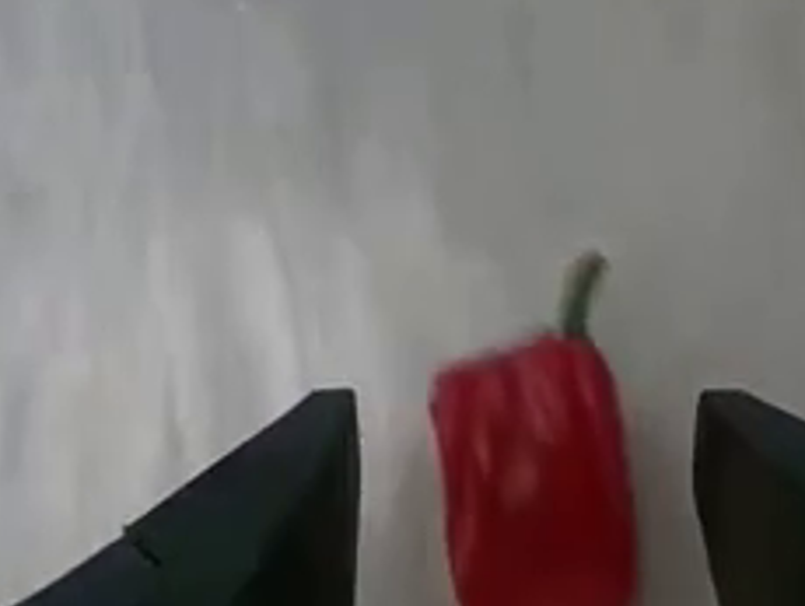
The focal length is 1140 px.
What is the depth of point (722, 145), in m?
0.145
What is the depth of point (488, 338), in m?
0.142
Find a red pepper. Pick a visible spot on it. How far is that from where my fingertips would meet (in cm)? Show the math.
Where the fingertips would meet: at (541, 458), depth ≈ 11.0 cm
Red pepper: at (540, 523), depth ≈ 11.6 cm
Ahead = object depth − fingertip depth = 11.6 − 11.0 = 0.6 cm
Right of the fingertips ≈ 0.1 cm
Down from the fingertips ≈ 0.8 cm
Total distance = √(ahead² + right² + down²) = √(0.6² + 0.1² + 0.8²) = 1.0 cm
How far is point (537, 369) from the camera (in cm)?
12.0
